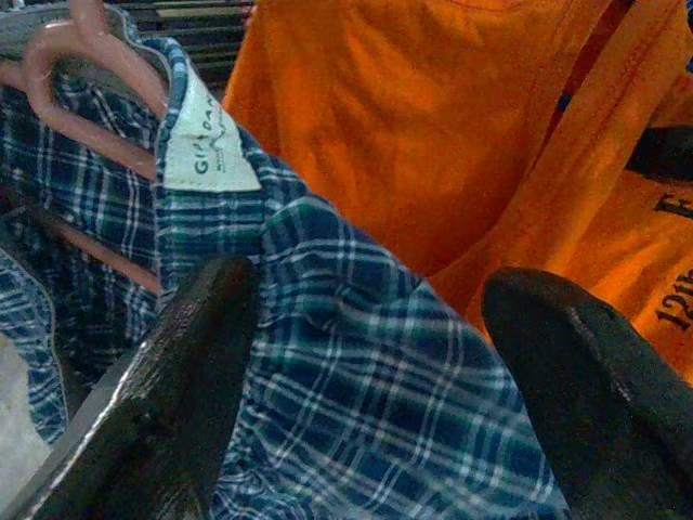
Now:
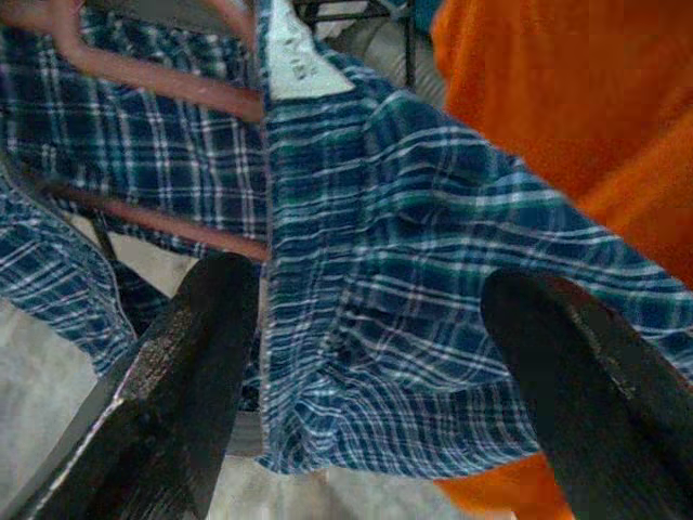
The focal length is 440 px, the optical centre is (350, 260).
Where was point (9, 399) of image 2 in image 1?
out of view
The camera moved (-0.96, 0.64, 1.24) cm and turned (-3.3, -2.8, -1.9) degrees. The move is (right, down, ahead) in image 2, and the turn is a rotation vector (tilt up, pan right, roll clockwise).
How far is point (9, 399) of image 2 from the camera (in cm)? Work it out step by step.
Match in image 1: out of view, so can't triangulate
Depth by eye ≈ 76.7 cm
